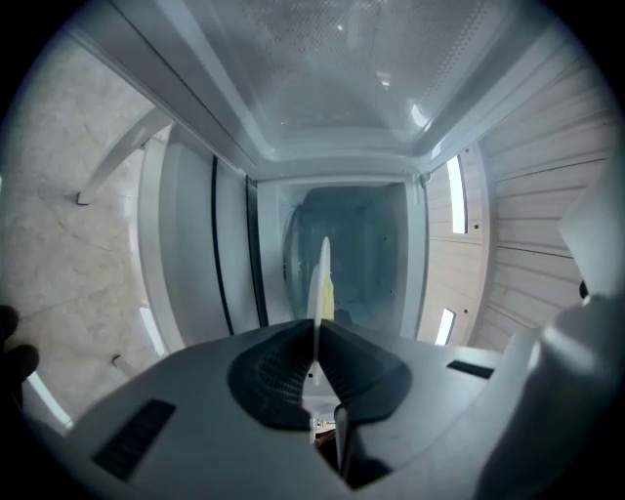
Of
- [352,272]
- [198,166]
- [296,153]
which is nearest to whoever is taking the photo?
[198,166]

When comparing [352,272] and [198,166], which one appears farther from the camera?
[352,272]

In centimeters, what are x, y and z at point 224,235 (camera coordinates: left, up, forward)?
(8.7, 1.2, 13.2)

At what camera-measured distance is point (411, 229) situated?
0.17m

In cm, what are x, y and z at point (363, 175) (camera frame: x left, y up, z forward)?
(-6.3, 9.1, 16.7)

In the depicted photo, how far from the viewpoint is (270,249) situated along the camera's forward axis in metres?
0.17

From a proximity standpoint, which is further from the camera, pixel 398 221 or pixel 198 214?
pixel 398 221

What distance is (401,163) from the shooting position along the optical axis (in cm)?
13.6

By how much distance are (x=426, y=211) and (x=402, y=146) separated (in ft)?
0.32

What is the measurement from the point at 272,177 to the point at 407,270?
0.21 m

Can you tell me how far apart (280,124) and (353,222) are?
1.079 feet

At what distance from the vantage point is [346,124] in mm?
94

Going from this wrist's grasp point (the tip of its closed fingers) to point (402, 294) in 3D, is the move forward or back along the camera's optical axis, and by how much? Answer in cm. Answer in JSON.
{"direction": "forward", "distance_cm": 7.7}

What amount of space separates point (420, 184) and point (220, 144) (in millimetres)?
229

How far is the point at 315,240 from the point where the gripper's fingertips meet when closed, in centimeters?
30.9

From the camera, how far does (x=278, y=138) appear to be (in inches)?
4.22

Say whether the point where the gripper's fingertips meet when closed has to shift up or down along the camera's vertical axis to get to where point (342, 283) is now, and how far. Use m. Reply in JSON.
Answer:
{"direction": "down", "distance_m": 0.049}

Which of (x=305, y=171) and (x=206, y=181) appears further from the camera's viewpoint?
(x=305, y=171)

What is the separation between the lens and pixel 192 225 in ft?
0.31

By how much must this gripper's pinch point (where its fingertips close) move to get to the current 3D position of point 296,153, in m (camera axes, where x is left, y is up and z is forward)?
(0.024, 0.146, 0.019)

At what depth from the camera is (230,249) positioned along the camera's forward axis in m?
0.14

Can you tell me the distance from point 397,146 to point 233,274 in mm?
209

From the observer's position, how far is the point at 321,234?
407mm

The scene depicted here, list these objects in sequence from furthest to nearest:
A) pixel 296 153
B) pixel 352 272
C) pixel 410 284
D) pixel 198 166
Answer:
1. pixel 352 272
2. pixel 410 284
3. pixel 296 153
4. pixel 198 166

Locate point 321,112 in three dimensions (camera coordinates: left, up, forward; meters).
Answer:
(-0.006, 0.098, 0.084)

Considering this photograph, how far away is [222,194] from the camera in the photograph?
0.415 feet

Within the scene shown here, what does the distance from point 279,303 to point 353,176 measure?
0.18 m
